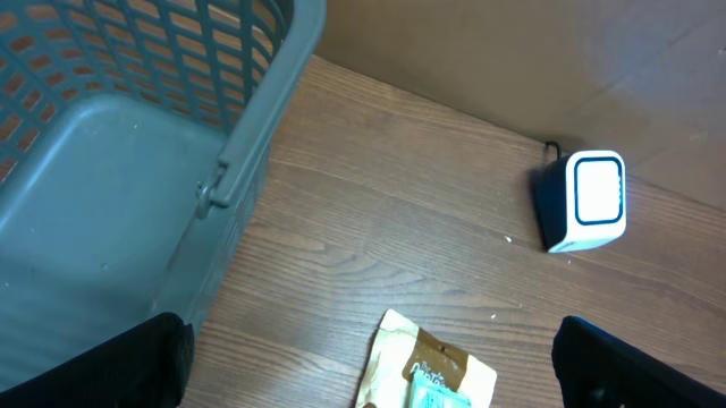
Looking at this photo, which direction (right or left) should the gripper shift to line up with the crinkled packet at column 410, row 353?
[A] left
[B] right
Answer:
[B]
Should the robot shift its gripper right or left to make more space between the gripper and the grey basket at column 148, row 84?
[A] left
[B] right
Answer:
[B]
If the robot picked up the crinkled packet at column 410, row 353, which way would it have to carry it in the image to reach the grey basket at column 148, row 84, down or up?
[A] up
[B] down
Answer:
[A]
